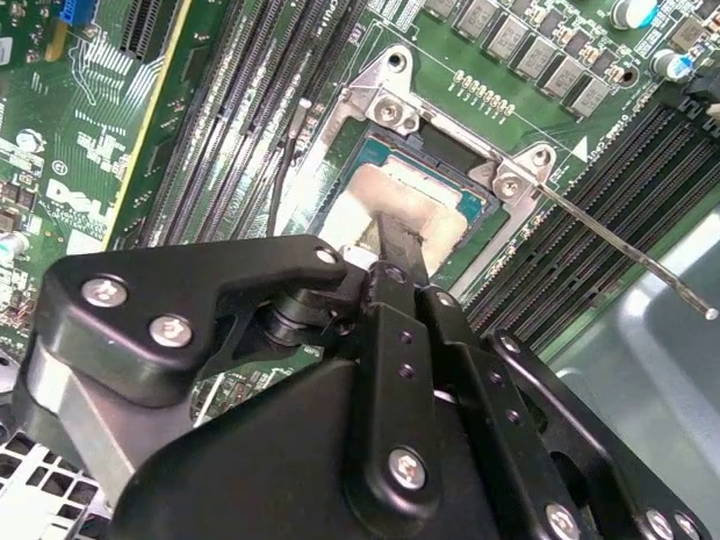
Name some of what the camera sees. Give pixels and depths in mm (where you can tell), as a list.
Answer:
- cpu (376,202): 154 mm
- lever (621,246)

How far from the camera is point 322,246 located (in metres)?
0.116

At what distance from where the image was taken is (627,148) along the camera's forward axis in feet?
0.477

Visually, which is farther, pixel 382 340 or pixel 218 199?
pixel 218 199

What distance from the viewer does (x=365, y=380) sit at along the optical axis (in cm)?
7.9

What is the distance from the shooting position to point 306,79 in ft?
0.463

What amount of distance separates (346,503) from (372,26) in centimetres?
12.6

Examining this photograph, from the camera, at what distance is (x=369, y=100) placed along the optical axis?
0.143 metres

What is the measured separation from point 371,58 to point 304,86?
0.022m

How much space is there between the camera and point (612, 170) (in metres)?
0.149

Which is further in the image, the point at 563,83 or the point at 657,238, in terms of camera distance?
the point at 657,238

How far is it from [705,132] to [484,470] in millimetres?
134

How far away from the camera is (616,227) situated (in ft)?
0.528

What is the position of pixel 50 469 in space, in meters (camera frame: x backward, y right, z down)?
(-0.237, -0.162, 0.104)

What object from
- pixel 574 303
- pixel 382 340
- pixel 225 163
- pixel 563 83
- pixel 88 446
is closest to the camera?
pixel 88 446

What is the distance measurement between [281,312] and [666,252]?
0.480 feet

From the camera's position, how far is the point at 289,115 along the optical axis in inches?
5.78

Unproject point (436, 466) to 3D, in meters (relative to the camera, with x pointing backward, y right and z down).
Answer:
(-0.066, 0.011, 0.028)
